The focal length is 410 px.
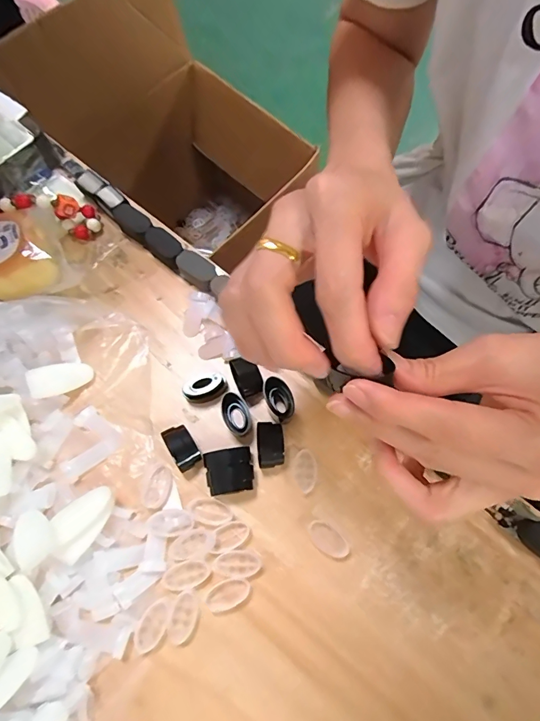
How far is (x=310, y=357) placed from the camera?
172mm

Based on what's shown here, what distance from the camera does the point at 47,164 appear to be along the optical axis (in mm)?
414

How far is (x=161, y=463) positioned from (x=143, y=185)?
0.845 m

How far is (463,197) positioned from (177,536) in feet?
0.983

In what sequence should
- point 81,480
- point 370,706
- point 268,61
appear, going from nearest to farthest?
point 370,706, point 81,480, point 268,61

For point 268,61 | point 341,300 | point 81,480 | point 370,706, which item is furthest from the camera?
point 268,61

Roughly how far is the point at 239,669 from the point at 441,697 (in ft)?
0.444

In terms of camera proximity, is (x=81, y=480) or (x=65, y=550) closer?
(x=65, y=550)

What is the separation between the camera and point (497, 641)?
0.265 m

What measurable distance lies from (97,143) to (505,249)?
852 mm

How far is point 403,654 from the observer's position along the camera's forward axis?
0.868 feet

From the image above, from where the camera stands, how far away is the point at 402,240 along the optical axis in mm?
186

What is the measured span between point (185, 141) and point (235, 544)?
989mm

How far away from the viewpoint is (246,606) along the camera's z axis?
28.2 cm

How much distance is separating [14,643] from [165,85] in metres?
0.969

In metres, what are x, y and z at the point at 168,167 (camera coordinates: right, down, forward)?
(-0.234, -0.455, 1.026)

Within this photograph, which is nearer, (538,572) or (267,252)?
(267,252)

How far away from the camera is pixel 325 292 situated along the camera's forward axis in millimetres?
168

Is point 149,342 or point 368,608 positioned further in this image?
point 149,342

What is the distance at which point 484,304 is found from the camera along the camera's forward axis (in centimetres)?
33.8

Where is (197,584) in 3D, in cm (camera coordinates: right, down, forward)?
(-4.9, 15.6, 28.6)

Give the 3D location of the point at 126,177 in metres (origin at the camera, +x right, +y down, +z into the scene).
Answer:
(-0.306, -0.395, 0.945)

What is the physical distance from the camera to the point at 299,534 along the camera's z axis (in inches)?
11.72
